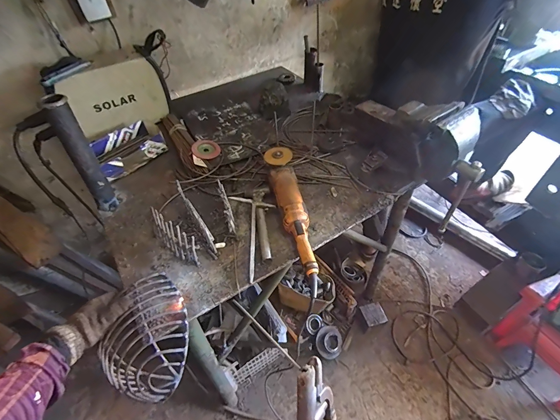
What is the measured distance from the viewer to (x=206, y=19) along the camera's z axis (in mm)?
1149

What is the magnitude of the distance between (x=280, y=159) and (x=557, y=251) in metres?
1.198

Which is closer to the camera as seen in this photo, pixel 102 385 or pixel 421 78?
pixel 421 78

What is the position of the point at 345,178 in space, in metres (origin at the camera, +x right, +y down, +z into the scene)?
(0.189, -0.091, 0.860)

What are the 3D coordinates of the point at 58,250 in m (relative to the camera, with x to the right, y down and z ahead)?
(-0.852, 0.155, 1.144)

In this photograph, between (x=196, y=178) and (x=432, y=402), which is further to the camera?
(x=432, y=402)

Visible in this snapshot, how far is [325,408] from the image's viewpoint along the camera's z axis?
1.474ft

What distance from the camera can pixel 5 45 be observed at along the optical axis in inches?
33.21

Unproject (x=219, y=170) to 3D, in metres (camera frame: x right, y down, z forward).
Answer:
(-0.175, -0.114, 0.864)

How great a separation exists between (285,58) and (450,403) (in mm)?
1650

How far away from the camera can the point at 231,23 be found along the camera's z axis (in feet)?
3.939

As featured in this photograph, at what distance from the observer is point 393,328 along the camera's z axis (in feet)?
4.653

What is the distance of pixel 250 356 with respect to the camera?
47.88 inches

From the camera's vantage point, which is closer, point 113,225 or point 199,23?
point 113,225

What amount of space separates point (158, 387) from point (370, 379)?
41.15 inches

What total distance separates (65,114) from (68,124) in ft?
0.075

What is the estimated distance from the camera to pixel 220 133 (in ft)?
3.296

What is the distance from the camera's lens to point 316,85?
46.96 inches

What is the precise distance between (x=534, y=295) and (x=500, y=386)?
399mm

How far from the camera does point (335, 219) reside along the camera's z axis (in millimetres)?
750

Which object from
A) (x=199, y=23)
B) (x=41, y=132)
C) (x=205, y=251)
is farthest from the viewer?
(x=199, y=23)

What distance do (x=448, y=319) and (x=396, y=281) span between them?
0.932ft

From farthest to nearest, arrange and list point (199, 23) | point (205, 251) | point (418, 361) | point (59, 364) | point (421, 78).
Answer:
point (418, 361) → point (199, 23) → point (421, 78) → point (205, 251) → point (59, 364)
